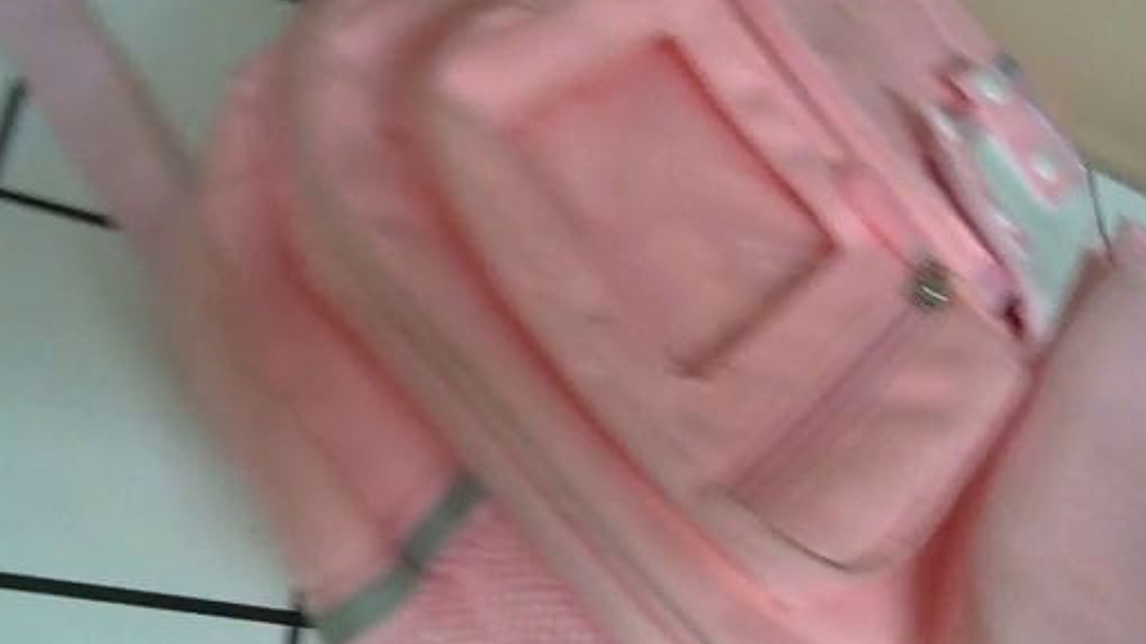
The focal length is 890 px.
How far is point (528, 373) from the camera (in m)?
0.187
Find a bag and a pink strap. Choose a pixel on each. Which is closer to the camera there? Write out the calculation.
Bag: pixel (662, 333), depth ≈ 20.3 cm
Pink strap: pixel (108, 126), depth ≈ 25.3 cm
Compare the depths: 20.3 < 25.3
Closer to the camera: bag
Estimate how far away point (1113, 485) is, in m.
0.234
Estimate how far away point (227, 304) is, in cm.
19.4
